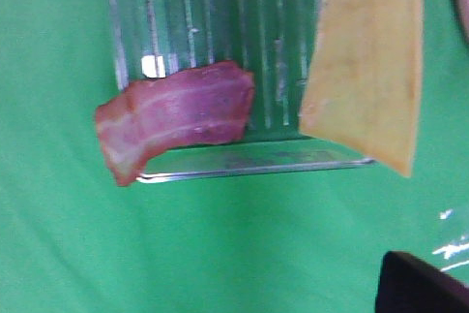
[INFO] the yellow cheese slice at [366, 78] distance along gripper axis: 5.6 inches
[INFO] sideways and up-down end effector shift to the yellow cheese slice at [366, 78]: 3.8 inches to the right, then 1.0 inches up
